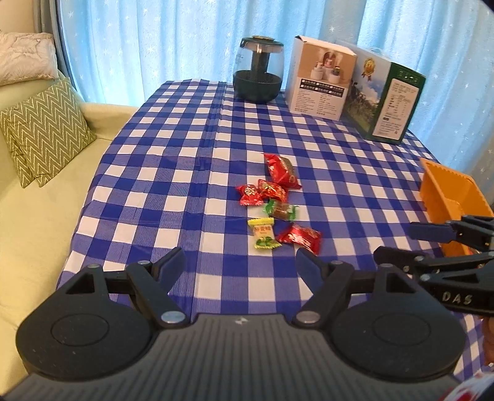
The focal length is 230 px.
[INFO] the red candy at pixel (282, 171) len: 0.054 m
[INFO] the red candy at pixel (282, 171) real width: 0.035 m
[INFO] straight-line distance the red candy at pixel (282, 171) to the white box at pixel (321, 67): 0.310 m
